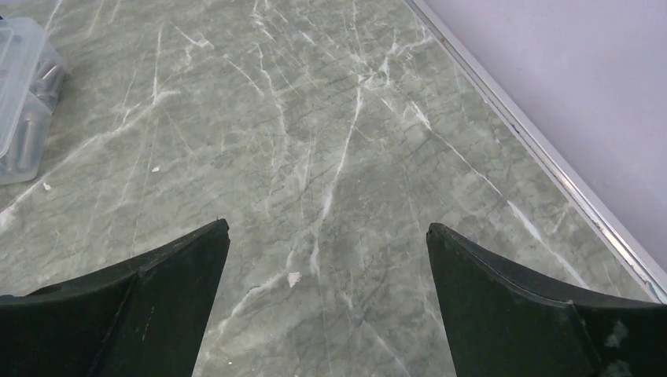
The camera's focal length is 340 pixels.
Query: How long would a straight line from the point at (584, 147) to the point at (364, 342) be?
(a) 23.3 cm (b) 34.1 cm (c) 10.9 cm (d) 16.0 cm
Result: a
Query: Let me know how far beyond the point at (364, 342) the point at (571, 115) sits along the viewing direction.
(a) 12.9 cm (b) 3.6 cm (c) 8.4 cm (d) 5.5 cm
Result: c
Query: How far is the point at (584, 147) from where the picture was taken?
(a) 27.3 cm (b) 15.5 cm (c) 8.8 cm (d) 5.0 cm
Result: a
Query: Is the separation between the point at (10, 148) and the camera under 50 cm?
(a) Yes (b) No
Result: a
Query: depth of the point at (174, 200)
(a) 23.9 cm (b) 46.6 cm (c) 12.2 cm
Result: a
